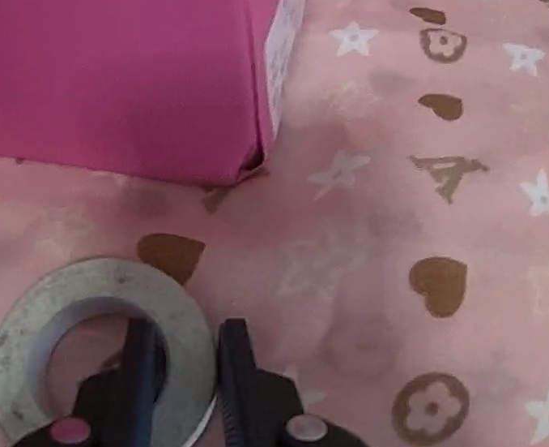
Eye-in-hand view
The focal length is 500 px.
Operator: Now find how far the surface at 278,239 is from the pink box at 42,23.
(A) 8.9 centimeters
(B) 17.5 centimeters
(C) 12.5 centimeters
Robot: (A) 8.9 centimeters
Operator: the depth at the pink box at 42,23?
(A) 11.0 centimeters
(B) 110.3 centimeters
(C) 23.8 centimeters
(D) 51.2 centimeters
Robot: (A) 11.0 centimeters
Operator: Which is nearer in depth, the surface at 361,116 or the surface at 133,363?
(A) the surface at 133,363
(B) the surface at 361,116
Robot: (A) the surface at 133,363
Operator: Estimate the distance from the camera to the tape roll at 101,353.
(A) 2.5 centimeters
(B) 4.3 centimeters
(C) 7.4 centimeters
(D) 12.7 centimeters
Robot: (D) 12.7 centimeters
